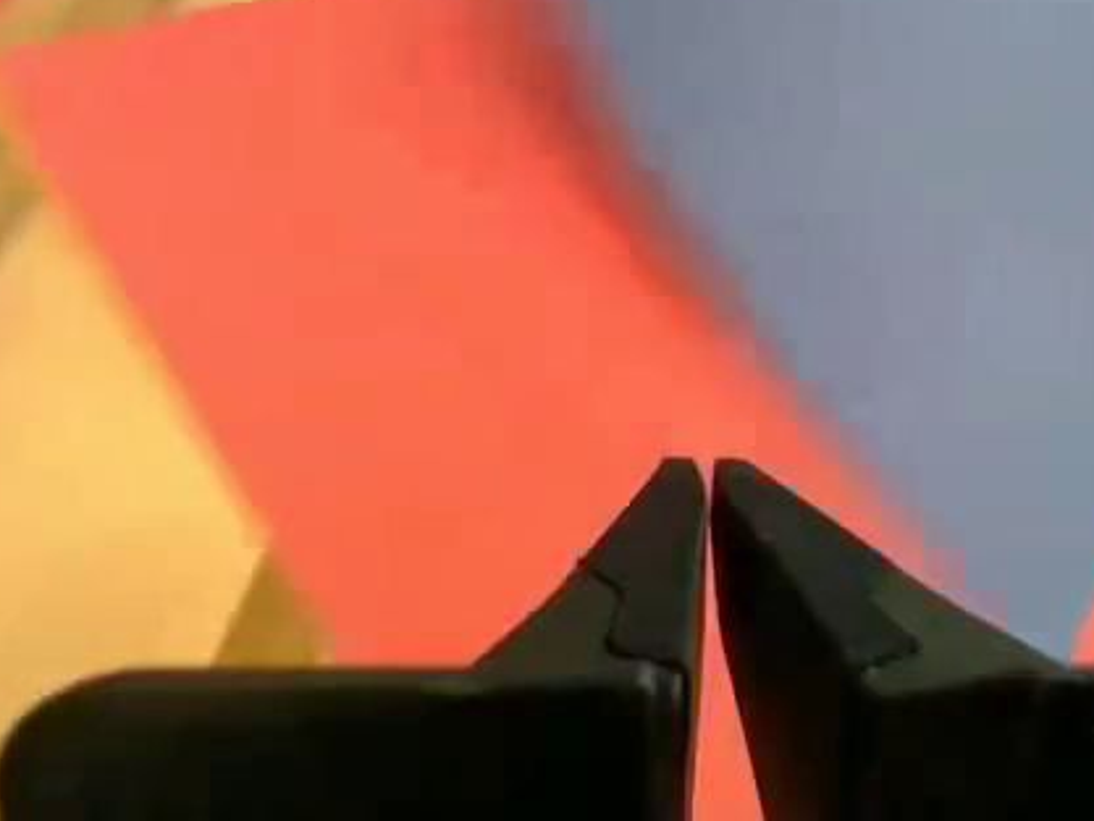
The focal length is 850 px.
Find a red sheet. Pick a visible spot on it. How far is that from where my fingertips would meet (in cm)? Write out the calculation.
Where the fingertips would meet: at (715, 505), depth ≈ 11.0 cm
Red sheet: at (329, 153), depth ≈ 19.6 cm
Ahead = object depth − fingertip depth = 19.6 − 11.0 = 8.6 cm
Right of the fingertips ≈ -8.1 cm
Down from the fingertips ≈ -6.6 cm
Distance = √(ahead² + right² + down²) = √(8.6² + (-8.1)² + (-6.6)²) = 13.5 cm
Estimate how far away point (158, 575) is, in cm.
16.3
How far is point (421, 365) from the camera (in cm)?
19.5
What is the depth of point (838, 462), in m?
0.24
